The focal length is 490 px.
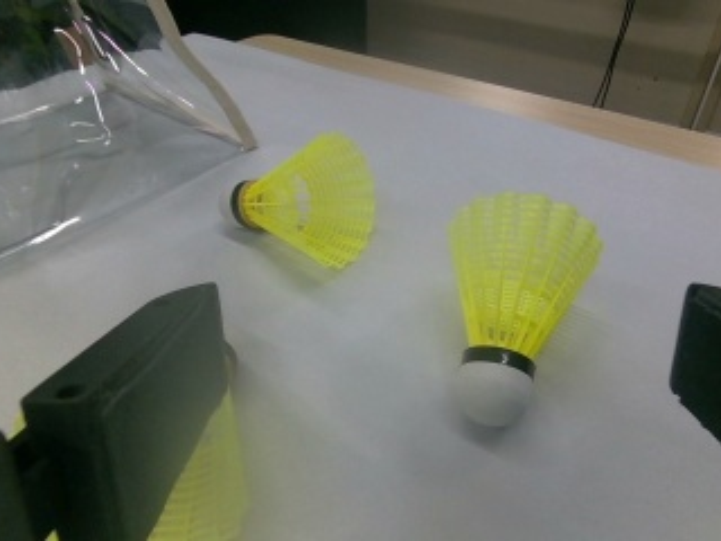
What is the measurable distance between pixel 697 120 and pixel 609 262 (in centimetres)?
134.6

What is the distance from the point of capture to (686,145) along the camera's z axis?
362mm

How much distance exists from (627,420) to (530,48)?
60.69 inches

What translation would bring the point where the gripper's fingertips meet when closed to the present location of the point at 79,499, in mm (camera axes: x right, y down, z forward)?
(-52, 19, -50)

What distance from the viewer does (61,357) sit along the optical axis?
0.220 meters

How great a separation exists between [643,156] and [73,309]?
0.345 metres

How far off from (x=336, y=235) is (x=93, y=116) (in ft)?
0.906

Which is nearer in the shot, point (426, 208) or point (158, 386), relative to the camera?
point (158, 386)

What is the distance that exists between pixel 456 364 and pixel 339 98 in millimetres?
291

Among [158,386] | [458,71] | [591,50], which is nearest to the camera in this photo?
[158,386]

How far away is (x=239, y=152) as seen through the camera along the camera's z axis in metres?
0.353

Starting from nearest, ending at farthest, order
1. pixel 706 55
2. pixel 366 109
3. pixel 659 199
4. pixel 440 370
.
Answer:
pixel 440 370, pixel 659 199, pixel 366 109, pixel 706 55

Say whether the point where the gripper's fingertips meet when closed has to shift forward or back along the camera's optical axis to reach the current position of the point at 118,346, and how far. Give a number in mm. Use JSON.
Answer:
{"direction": "back", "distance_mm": 39}

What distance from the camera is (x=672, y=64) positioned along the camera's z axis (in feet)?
4.030

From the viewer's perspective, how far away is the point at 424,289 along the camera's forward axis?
0.233m

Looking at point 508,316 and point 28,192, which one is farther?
point 28,192

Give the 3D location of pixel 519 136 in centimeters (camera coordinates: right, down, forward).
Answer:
(11.5, -9.7, 34.4)

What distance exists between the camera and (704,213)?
0.260 m

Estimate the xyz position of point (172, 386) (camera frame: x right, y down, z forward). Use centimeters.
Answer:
(-2.8, 1.7, 7.5)

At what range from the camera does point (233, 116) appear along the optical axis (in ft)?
1.103

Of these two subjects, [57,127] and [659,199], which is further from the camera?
[57,127]

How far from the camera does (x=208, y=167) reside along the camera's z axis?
0.339 m

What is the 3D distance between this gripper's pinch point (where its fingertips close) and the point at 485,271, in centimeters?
8.2

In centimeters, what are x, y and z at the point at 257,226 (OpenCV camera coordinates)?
(-5.5, -2.4, 27.1)

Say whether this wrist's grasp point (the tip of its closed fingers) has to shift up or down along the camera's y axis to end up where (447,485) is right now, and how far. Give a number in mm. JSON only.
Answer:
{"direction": "down", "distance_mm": 63}

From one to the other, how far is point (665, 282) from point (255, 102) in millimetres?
341

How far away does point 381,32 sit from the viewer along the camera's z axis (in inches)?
70.54
